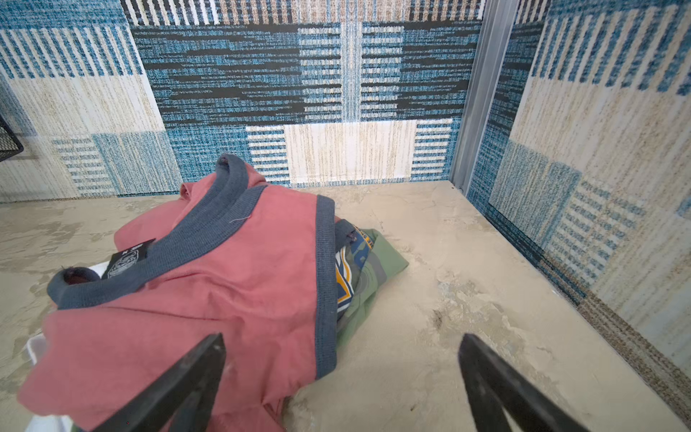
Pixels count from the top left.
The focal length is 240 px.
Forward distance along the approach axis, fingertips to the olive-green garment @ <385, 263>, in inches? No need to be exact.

about 6 inches

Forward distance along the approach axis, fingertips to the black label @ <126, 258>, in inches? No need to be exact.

about 4 inches

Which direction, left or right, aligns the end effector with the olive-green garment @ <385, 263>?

right

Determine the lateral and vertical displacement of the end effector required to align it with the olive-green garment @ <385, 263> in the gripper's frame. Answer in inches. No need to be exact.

right 2 inches, then down 3 inches

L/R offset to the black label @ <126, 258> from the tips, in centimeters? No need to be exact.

left 16 centimeters

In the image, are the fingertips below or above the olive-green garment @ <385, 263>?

below

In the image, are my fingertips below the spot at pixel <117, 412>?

no

